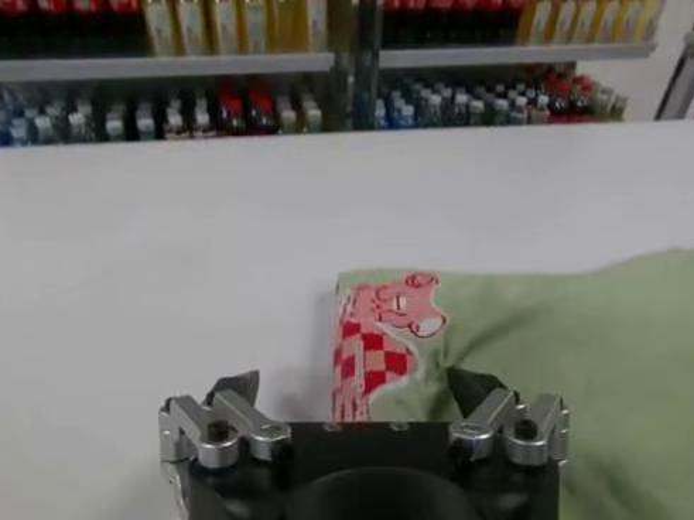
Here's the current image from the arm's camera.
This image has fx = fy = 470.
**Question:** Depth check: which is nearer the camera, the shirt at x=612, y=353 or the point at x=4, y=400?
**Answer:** the point at x=4, y=400

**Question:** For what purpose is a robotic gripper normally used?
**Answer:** It is normally used to grasp, hold and move objects.

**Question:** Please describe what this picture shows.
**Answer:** A gripper with two metal-linked fingers is positioned over a white surface at the edge of a green cloth bearing a red and pink cartoon design, with shelves of drinks in the background.

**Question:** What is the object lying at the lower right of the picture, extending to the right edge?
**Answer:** It is a piece of green fabric.

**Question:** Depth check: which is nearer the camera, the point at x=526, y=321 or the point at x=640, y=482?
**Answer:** the point at x=640, y=482

